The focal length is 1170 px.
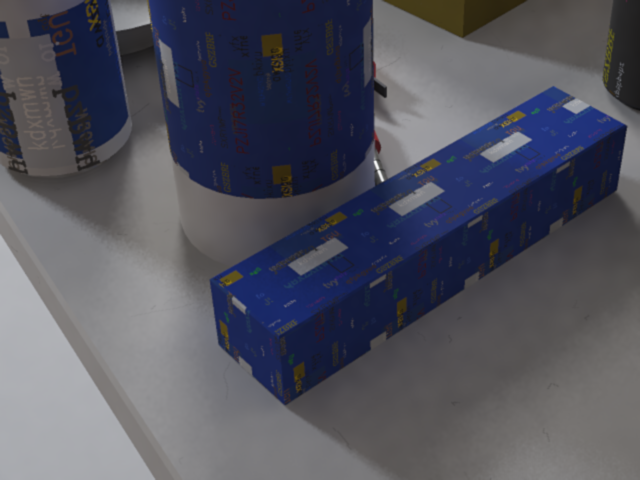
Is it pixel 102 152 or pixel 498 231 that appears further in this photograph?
pixel 102 152

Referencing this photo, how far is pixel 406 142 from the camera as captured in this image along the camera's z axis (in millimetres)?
562

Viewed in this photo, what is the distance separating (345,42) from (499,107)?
0.535 feet

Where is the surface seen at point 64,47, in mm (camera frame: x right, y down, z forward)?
(-110, -83, 504)

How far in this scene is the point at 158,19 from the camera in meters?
0.439

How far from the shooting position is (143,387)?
0.449m

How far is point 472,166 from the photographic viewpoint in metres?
0.485

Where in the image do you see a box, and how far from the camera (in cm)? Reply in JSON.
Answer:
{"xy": [413, 241], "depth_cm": 45.1}

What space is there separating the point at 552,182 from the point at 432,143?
8.9 cm

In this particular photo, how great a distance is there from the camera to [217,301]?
444 mm

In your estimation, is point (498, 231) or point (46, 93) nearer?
point (498, 231)

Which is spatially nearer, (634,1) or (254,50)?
(254,50)

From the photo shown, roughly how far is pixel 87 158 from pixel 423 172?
162mm

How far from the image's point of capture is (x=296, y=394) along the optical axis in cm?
43.9

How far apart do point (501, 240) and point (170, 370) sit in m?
0.145

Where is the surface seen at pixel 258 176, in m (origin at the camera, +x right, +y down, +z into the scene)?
(-0.024, -0.025, 0.462)

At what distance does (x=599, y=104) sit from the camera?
0.579m

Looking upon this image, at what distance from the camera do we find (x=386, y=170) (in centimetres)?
54.6
